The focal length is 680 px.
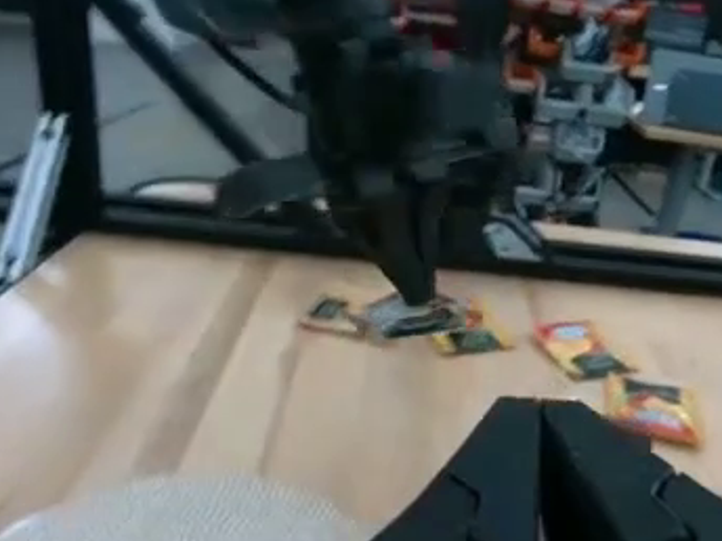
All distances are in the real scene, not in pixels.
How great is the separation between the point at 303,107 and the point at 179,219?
0.33m

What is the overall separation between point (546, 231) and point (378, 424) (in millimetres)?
436

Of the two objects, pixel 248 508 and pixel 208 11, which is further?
pixel 248 508

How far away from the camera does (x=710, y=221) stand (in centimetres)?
325.5

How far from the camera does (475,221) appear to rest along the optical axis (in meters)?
0.65

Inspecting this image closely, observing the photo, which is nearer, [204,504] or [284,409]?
[204,504]

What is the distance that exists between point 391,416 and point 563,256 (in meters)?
0.32

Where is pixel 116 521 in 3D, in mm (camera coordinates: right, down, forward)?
(-114, 120, 338)

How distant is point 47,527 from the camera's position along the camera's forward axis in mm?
333

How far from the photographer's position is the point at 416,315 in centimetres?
55.7

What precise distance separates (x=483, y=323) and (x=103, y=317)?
11.34 inches

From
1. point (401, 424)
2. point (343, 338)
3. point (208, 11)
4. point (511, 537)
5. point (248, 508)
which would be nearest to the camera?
point (511, 537)

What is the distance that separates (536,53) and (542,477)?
2202 millimetres

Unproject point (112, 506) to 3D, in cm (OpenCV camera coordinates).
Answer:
(-11.9, 11.5, 34.7)

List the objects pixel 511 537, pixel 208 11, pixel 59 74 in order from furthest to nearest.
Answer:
pixel 59 74, pixel 208 11, pixel 511 537

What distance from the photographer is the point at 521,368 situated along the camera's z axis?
1.635 feet

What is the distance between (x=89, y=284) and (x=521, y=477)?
55.3 centimetres

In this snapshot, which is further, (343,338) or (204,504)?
(343,338)

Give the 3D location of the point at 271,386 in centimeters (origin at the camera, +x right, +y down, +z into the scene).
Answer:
(-5.6, 7.7, 45.6)

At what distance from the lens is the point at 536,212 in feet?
7.49

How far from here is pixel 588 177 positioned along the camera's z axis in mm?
2188

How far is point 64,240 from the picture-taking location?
648mm

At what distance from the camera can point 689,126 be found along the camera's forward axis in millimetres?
2081
